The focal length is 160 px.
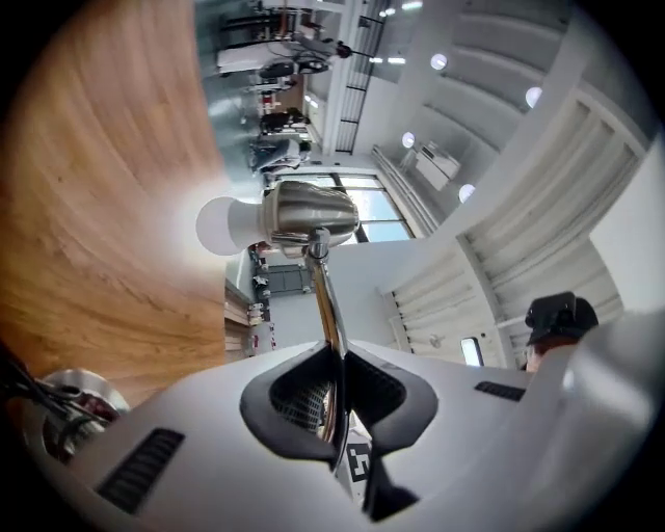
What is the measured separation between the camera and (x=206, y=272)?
395mm

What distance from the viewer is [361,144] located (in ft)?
18.658

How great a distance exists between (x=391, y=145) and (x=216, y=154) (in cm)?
768.8

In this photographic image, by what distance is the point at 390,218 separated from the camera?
495.9 centimetres

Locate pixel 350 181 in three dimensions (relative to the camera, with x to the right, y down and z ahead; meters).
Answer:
(0.697, -3.230, 5.631)

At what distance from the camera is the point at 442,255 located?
180.7cm

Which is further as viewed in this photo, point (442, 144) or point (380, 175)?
point (380, 175)

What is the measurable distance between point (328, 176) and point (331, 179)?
214 millimetres

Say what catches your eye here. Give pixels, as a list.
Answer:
- bare white bulb (224,224)

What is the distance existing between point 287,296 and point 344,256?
1528 mm

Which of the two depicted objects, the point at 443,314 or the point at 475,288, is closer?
the point at 475,288

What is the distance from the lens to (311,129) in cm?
568.1

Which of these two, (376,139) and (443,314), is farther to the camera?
(376,139)

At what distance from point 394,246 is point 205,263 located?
4.067 meters

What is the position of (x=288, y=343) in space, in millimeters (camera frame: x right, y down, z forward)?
(-761, 1357, 2489)

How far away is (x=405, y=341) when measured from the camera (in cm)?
271.2

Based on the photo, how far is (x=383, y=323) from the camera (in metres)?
2.950

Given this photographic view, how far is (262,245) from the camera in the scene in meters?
3.248
